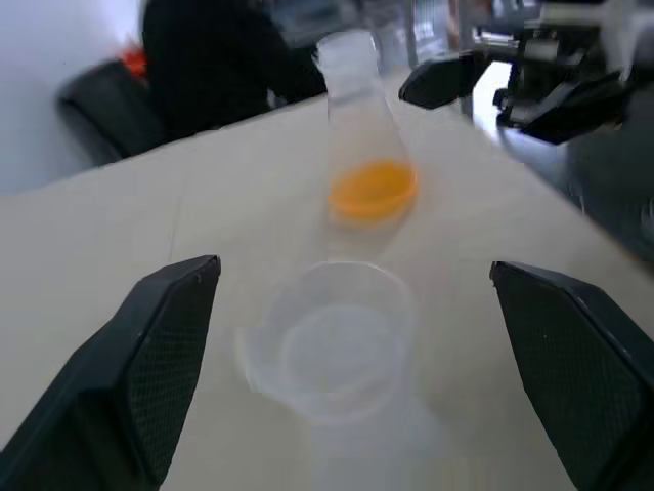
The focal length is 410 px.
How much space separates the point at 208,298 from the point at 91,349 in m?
0.04

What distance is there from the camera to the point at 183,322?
77 mm

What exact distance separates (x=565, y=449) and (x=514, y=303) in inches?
1.23

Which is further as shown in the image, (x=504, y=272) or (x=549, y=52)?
(x=549, y=52)

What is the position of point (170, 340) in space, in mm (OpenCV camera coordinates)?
(-27, 17, 70)

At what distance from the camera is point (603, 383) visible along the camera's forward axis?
2.47 inches

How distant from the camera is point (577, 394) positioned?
0.224 feet

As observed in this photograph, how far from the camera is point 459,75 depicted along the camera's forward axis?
0.823 feet

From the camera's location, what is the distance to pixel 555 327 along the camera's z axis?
75 millimetres

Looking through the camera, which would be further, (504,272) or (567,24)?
(567,24)

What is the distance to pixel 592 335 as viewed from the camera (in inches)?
2.57

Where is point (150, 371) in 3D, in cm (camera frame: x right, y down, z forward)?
(-2.8, 2.0, 6.4)

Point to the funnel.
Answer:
(333, 338)

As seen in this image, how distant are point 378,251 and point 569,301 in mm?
284

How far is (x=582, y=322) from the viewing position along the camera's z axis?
67 mm

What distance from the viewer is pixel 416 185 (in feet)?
1.34

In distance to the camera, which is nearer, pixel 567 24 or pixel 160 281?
pixel 160 281

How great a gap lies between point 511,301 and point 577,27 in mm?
169
